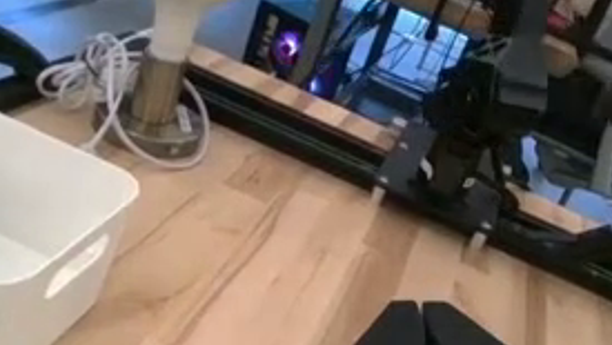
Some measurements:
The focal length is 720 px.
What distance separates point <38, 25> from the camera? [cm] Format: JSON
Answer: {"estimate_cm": 291.8}
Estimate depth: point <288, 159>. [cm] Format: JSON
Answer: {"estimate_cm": 72.0}
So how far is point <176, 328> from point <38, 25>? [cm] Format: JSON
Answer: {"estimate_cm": 272.5}
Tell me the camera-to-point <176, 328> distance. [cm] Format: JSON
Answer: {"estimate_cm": 45.6}
